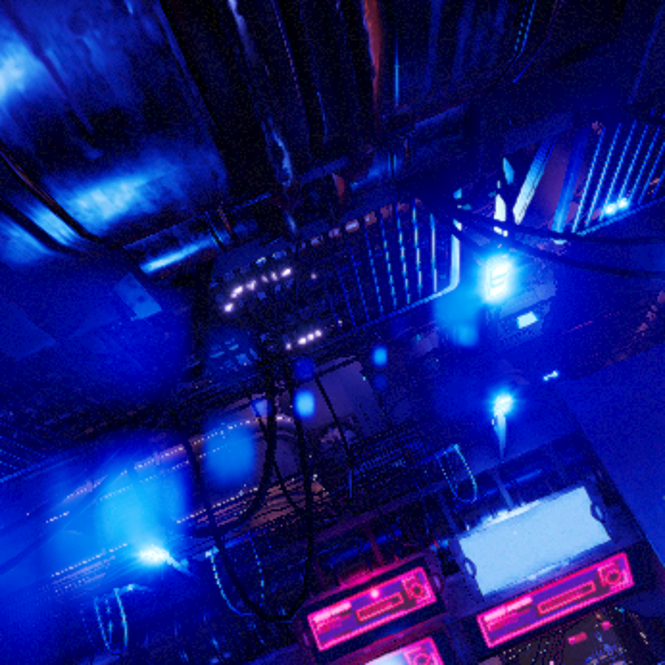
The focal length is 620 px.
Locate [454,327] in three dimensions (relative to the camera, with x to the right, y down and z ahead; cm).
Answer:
(587, -13, 2936)

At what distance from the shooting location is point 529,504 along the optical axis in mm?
14168

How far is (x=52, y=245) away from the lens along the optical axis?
1780mm

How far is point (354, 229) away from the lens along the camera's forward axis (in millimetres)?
57098

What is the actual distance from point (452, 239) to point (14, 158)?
16.9 feet

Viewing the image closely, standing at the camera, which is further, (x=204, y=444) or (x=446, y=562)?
(x=204, y=444)

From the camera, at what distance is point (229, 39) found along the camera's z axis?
1.35m

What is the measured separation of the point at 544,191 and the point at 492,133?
5771 cm

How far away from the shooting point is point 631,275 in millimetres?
3503

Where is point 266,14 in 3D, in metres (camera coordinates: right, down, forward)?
(-0.14, -0.70, 1.43)

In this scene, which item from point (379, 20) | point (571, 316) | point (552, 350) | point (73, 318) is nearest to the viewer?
point (379, 20)

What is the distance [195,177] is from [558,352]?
30941 mm

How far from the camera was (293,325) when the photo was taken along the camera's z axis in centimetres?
2545

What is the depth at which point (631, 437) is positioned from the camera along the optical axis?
1476 cm

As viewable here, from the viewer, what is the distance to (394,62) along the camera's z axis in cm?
167

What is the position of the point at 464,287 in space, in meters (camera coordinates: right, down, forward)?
(6.03, -1.96, 28.08)

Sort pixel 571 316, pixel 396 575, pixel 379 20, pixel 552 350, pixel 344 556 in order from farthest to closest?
pixel 552 350 → pixel 571 316 → pixel 344 556 → pixel 396 575 → pixel 379 20

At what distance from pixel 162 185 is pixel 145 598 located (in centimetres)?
1497

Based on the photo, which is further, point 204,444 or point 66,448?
point 204,444

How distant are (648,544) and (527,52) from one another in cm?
1479

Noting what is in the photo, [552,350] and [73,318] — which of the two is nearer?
[73,318]

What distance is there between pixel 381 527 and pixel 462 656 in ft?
11.7

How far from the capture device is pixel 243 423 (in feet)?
137
